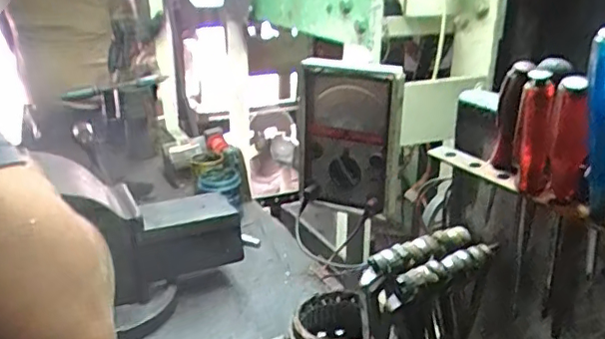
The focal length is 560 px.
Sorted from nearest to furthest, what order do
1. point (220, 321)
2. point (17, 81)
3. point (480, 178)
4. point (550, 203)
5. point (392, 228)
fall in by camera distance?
point (550, 203) < point (480, 178) < point (392, 228) < point (220, 321) < point (17, 81)

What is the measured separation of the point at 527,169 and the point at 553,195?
0.028m

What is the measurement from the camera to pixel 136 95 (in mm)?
1443

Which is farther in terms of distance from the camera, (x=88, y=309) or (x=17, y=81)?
(x=17, y=81)

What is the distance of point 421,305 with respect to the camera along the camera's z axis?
23.97 inches

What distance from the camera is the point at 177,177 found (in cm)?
149.7

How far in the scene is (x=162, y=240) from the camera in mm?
932

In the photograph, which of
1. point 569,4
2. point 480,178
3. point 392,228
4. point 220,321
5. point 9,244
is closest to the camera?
point 9,244

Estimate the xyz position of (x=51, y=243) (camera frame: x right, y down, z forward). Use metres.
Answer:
(-0.153, 0.045, 0.344)

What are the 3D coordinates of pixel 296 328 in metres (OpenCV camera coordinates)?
(-0.008, 0.189, 0.670)

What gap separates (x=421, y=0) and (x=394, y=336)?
74.4 centimetres

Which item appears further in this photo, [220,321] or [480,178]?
[220,321]

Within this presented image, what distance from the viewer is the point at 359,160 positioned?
68.9cm

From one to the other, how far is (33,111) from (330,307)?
1693 mm

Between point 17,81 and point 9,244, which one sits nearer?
point 9,244

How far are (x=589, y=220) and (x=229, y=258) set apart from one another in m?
0.702

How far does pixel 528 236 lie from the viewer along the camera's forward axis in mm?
495

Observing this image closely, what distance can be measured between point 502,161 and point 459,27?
0.820 metres

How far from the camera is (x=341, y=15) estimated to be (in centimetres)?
114.8

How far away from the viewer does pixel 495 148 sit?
19.93 inches

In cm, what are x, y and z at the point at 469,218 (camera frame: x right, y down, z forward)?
(17.1, 5.0, 57.5)

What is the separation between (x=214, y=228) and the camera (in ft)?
3.171

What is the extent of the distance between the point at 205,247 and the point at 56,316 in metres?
0.634
